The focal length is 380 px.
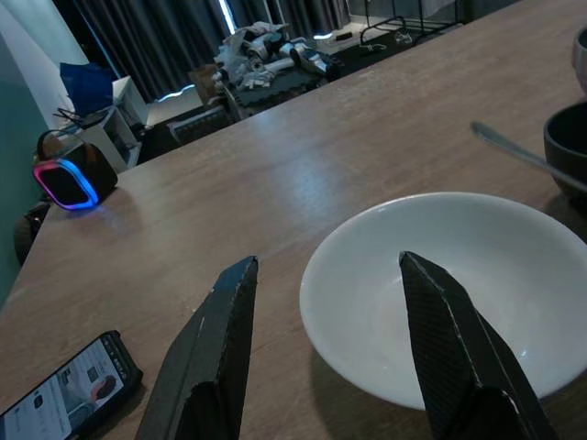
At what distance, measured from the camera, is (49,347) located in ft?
1.139

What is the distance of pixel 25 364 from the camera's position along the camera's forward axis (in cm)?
33.9

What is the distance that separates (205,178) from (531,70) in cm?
46.8

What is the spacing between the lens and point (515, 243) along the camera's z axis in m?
0.236

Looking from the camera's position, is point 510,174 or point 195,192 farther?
point 195,192

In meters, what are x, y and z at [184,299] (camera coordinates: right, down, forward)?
(-0.105, 0.072, 0.344)

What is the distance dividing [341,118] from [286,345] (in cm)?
39.8

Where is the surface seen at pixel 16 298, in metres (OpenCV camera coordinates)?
(-0.330, 0.092, 0.440)

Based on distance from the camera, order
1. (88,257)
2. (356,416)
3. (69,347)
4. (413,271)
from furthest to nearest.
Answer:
(88,257) → (69,347) → (356,416) → (413,271)

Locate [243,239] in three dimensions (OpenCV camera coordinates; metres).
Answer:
(-0.059, 0.021, 0.393)

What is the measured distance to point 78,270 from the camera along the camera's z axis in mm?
449

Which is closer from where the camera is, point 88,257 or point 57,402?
point 57,402

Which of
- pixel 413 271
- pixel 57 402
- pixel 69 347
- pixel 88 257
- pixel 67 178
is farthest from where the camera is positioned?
pixel 67 178

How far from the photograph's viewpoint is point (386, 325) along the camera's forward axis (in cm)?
24.6

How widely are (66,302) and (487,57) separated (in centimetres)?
66.9

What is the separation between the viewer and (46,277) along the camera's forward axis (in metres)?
0.461

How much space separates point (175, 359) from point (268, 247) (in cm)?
29.6

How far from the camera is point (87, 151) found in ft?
1.932

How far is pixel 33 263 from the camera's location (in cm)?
50.0

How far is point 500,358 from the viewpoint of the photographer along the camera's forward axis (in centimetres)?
7.1

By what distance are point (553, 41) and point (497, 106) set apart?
8.53 inches

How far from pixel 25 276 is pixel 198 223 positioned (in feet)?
0.779

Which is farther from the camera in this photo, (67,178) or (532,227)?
(67,178)
